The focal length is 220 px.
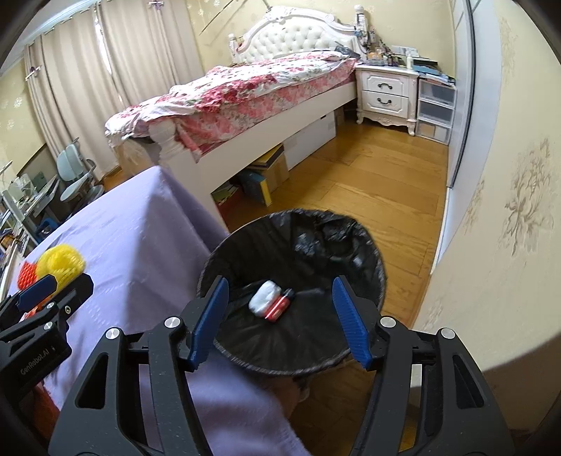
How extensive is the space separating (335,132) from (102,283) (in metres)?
1.795

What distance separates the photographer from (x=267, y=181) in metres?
1.092

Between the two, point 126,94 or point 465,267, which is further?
point 126,94

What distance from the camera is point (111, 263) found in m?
0.184

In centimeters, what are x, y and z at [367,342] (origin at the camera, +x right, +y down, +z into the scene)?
(3.1, 4.2, 6.5)

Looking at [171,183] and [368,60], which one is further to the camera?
[368,60]

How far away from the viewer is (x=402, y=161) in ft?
4.002

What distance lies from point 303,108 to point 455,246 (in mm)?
1061

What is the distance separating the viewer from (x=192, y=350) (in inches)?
2.43

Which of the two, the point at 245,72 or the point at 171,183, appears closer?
the point at 171,183

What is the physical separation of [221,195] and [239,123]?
1.295ft

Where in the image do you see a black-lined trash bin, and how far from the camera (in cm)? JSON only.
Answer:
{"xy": [365, 242], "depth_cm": 30.2}

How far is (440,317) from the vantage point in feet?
1.031

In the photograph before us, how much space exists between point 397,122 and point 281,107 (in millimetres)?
1105

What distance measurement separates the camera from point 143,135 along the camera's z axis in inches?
25.34

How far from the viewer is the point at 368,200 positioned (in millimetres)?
1028

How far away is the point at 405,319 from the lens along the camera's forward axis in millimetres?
601

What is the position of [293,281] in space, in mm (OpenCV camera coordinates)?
(22, 98, 382)

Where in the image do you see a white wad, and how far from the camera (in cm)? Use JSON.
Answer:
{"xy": [264, 299], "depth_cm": 37.2}
